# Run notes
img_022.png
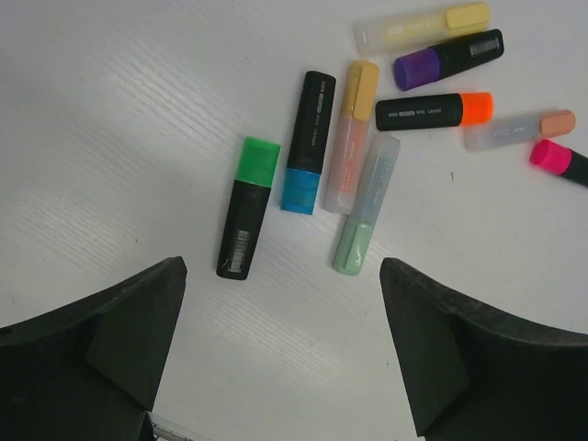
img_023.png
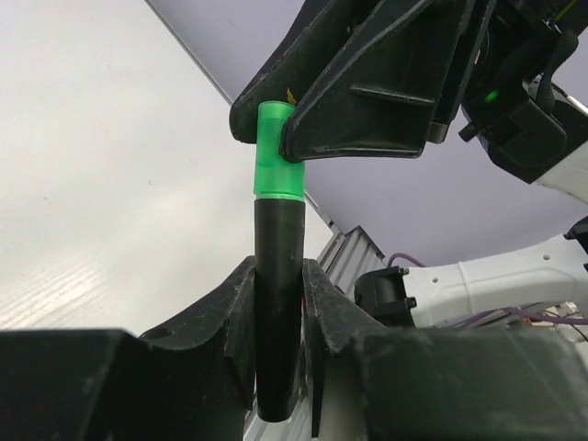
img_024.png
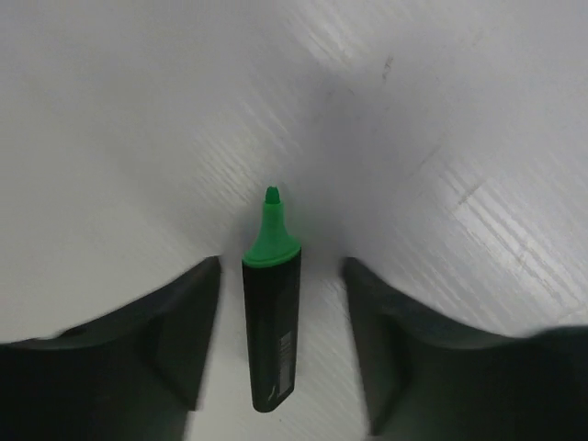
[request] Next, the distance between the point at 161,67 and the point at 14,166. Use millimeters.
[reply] Estimated: 84 mm.
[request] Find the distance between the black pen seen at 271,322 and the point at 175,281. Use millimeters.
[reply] I'd say 42 mm.
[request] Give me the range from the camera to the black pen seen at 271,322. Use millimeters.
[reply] That's 137 mm.
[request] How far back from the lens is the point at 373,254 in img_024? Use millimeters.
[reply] Approximately 143 mm.
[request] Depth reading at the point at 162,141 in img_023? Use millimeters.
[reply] Roughly 497 mm from the viewpoint.
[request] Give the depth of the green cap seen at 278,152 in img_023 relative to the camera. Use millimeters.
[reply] Roughly 127 mm from the viewpoint.
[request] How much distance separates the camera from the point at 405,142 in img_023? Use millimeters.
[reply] Looks like 163 mm.
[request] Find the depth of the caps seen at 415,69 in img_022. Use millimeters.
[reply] 277 mm or so.
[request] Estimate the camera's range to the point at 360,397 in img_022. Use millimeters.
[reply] That's 332 mm.
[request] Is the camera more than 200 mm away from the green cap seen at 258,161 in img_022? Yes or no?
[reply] Yes.
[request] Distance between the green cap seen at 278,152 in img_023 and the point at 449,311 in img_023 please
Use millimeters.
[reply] ~364 mm
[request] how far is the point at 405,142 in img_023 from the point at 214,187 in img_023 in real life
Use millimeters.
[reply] roughly 402 mm
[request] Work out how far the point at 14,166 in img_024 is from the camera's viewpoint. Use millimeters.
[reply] The depth is 155 mm.
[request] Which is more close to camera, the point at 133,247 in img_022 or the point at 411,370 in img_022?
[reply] Looks like the point at 411,370 in img_022.
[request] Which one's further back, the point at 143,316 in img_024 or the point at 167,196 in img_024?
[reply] The point at 167,196 in img_024 is the farther one.
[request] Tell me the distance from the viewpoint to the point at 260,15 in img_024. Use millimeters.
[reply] 121 mm, roughly.
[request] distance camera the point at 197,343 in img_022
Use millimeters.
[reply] The depth is 277 mm.
